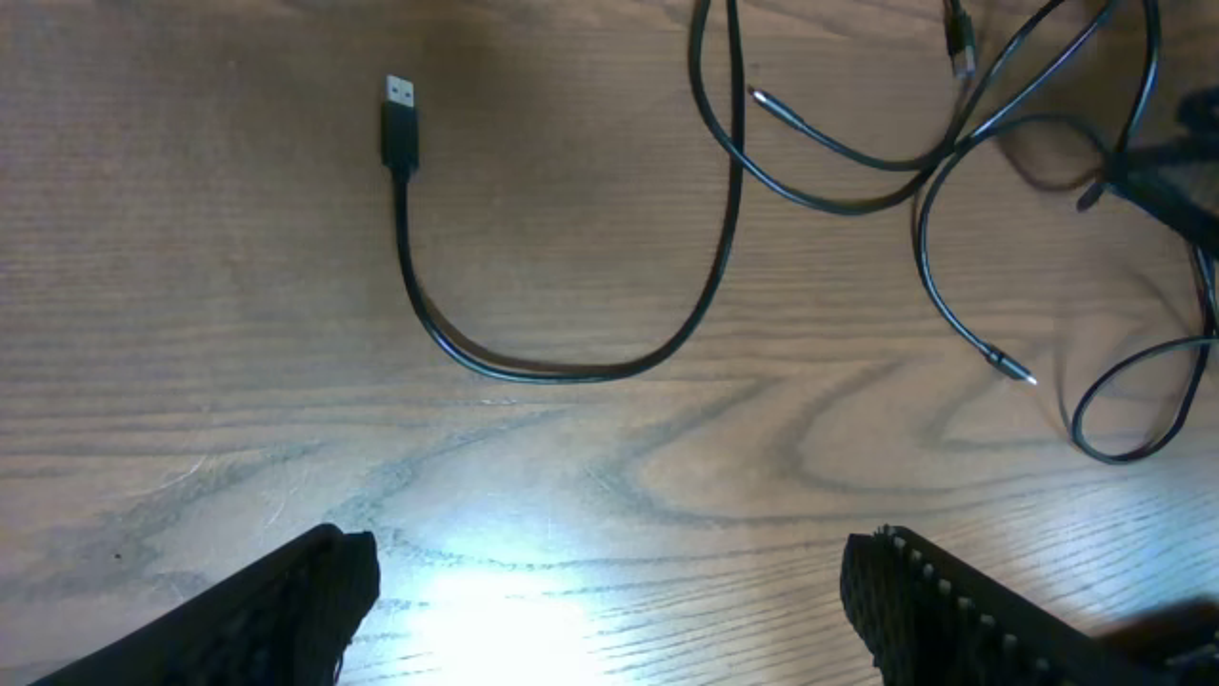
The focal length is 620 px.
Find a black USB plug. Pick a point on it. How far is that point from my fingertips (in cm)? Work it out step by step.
Where the fingertips would meet: at (607, 563), depth ≈ 9.5 cm
Black USB plug: at (400, 117), depth ≈ 26.9 cm
Forward = object depth - fingertip depth = 26.9 - 9.5 = 17.4 cm
Right of the fingertips ≈ -9.2 cm
Down from the fingertips ≈ -13.3 cm
Straight-line distance = √(forward² + right² + down²) = √(17.4² + (-9.2)² + (-13.3)²) = 23.8 cm
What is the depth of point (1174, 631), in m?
0.410
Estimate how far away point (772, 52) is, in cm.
32.5
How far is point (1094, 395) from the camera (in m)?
0.390
